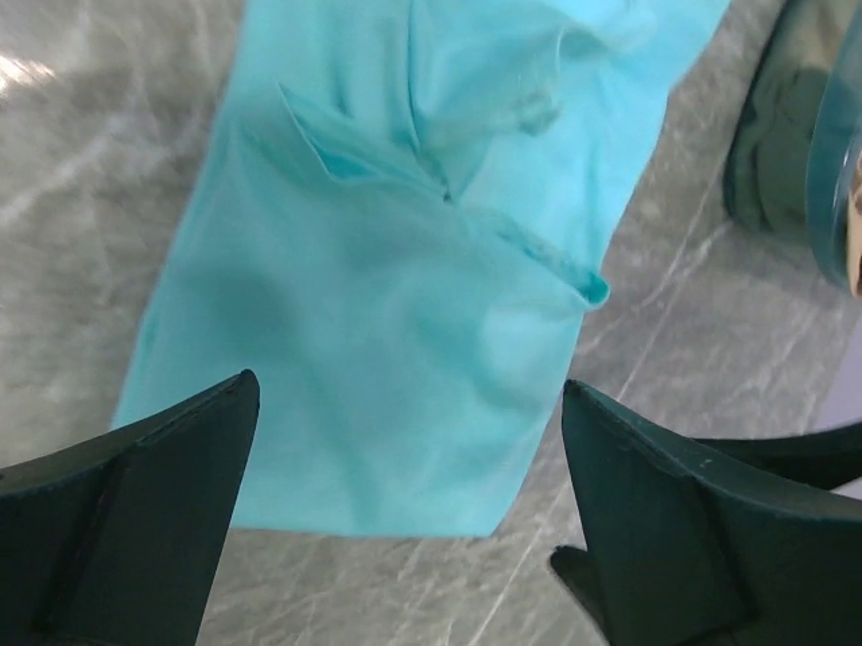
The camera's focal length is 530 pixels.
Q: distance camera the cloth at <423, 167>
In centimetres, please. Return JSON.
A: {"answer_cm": 23.5}
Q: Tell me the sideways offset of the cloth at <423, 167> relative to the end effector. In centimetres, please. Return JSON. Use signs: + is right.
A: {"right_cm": 0.2}
